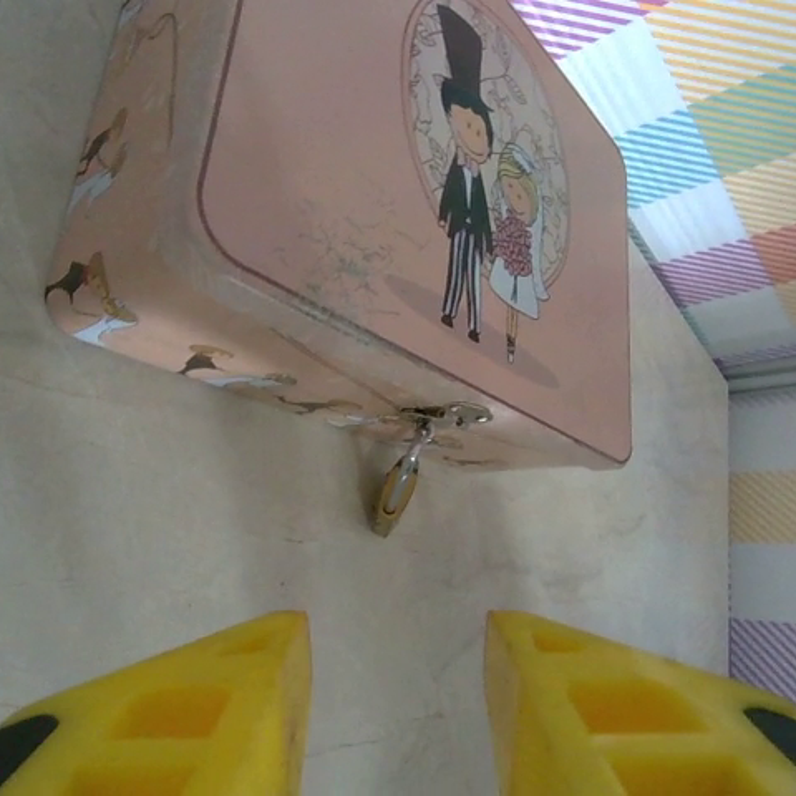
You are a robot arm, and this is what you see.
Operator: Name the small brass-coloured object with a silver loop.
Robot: It is a small padlock.
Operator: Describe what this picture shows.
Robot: A pink tin case decorated with a cartoon bride and groom and fastened with a small padlock sits on a pale surface, with yellow gripper fingers in front and colourful checked fabric behind.
Operator: The padlock seen at (400,485) within 40 centimetres of the fingers' ends?
Robot: Yep
Operator: Estimate the sideways and vertical offset of the pink tin seen at (368,199) from the gripper's line of sight. In cm, please. Round it.
Robot: Left 1 centimetre, then up 4 centimetres
Operator: how far ahead of the gripper tips is the pink tin seen at (368,199) along its axis
In cm, please. Round it.
Robot: Roughly 13 centimetres
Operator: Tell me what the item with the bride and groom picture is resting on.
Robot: It is resting on a pale, stone-look surface.
